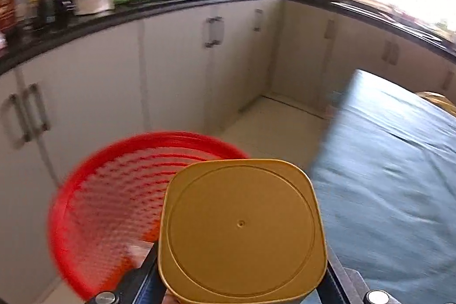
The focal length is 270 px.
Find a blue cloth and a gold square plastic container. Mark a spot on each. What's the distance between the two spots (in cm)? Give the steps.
Blue cloth: pixel (406, 182), depth ~ 29.4 cm
Gold square plastic container: pixel (242, 247), depth ~ 9.5 cm
Gap in the image plane ~ 20.6 cm
Depth gap = 29.4 - 9.5 = 19.9 cm
Total distance = sqrt(gap in the image plane**2 + depth gap**2) = sqrt(20.6**2 + 19.9**2) = 28.6 cm
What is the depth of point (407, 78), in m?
1.315
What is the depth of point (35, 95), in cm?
46.7
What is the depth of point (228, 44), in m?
1.143
